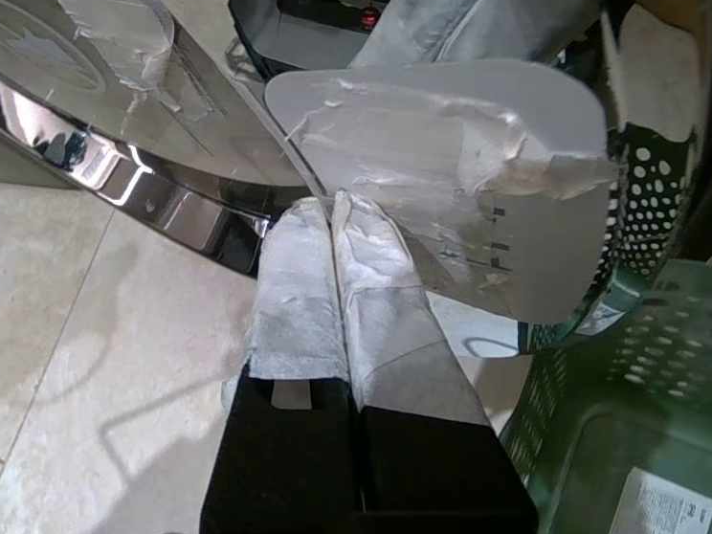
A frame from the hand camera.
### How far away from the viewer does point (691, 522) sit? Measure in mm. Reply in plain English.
The range from the camera to point (691, 522) is 613mm.

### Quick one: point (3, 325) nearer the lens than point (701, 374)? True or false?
false

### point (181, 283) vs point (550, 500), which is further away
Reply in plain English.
Depth comparison of point (181, 283) and point (550, 500): the farther is point (181, 283).

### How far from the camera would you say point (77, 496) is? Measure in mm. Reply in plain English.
Measured from the camera, point (77, 496) is 748mm away.

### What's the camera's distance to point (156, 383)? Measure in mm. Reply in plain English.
Along the camera's viewing axis, point (156, 383) is 771mm out.

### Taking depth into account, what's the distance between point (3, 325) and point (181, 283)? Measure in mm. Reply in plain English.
The distance separating point (3, 325) and point (181, 283) is roughly 296mm.

